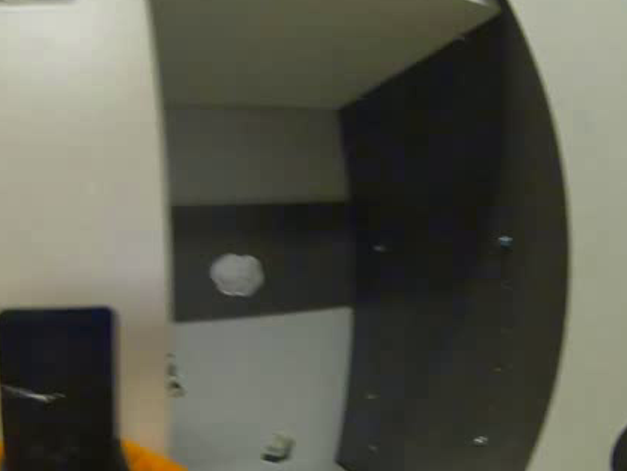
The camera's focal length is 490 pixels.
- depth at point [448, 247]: 376 mm
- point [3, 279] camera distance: 117 mm
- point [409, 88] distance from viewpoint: 395 mm
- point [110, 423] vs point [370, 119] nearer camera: point [110, 423]
